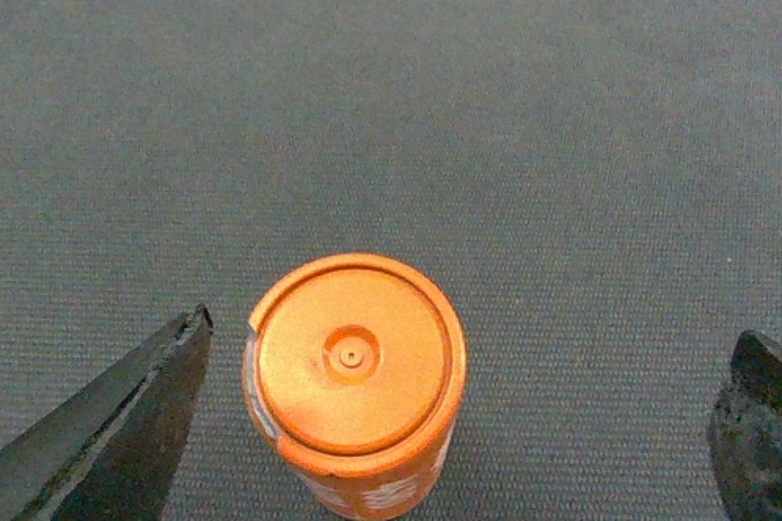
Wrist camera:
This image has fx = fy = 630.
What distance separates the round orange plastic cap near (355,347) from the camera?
12.9 cm.
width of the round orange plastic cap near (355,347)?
3.9 cm.
